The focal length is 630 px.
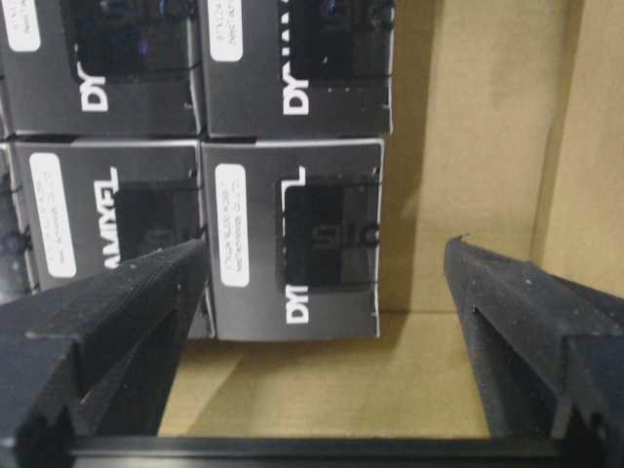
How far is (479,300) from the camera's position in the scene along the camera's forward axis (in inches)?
5.04

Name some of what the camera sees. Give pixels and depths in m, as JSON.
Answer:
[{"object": "corner box", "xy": [293, 239], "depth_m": 0.173}]

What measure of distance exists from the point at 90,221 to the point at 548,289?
0.118m

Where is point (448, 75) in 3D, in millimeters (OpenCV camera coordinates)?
(46, -55, 209)

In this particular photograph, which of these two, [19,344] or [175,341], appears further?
[175,341]

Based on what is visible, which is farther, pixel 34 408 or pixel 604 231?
pixel 604 231

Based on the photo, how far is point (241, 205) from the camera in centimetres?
16.9

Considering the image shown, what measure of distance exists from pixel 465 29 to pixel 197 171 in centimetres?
10.1

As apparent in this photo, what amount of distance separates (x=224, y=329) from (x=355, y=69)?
0.081m

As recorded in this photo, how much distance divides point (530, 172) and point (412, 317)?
6.8 cm

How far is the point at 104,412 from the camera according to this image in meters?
0.119

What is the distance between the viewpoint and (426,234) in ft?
0.753

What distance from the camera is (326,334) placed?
7.25 inches

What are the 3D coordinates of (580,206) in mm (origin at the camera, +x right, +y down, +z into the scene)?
(81, -11, 188)

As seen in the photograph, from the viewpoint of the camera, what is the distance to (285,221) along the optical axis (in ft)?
0.561

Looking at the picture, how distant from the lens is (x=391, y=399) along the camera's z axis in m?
0.196

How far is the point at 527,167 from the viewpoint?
21.9 centimetres
